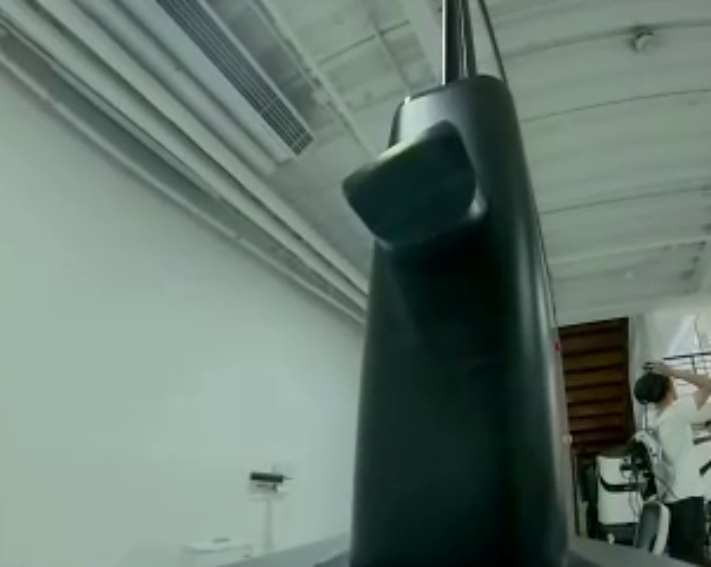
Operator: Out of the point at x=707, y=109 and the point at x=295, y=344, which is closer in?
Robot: point at x=707, y=109
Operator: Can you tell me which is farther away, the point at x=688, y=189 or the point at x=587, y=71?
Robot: point at x=688, y=189
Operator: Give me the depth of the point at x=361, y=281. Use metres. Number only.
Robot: 2.75
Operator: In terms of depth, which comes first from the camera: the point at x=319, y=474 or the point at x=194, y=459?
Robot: point at x=194, y=459
